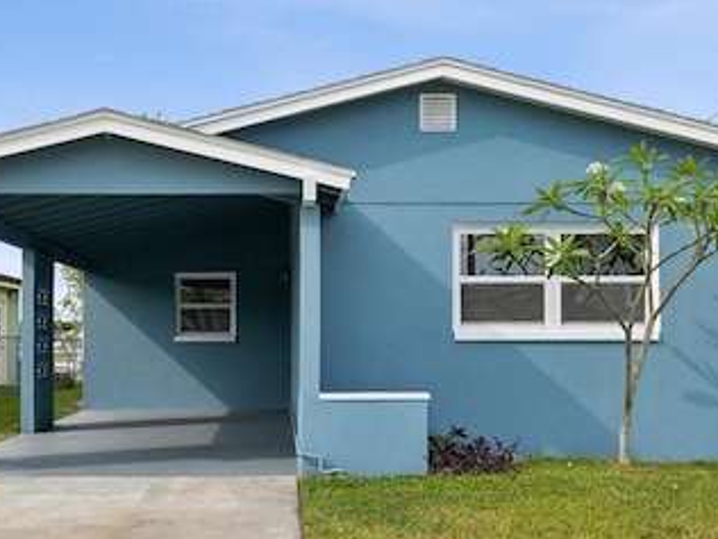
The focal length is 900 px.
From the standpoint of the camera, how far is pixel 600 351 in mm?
9431

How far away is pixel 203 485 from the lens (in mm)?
7771

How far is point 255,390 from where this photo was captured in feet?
48.2

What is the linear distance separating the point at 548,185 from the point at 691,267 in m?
1.93

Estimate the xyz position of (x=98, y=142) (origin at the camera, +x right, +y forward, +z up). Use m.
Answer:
(-2.23, 7.99, 1.08)

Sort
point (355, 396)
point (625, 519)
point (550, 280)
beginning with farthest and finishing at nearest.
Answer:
point (550, 280) > point (355, 396) > point (625, 519)

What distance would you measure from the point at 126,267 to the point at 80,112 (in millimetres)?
7363

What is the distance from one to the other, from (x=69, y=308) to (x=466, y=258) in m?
20.6

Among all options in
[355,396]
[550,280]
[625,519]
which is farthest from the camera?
[550,280]

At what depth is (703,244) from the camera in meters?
8.40

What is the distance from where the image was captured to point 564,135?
976cm

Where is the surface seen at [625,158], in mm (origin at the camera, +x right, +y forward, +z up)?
(2773, 9319, 1148)

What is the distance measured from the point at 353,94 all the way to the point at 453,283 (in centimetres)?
223

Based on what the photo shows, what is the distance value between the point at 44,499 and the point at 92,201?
3.08 metres

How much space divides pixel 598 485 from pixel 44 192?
212 inches

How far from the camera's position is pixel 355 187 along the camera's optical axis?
9.71 meters

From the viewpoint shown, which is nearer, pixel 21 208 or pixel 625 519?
pixel 625 519

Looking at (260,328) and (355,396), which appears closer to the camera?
(355,396)

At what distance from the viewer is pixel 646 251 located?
8793 mm

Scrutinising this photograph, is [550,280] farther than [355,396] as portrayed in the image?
Yes

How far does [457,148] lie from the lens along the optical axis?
9.74 metres

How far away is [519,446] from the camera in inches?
366

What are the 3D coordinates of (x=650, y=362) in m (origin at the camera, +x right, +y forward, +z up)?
(3.09, 9.37, -0.99)
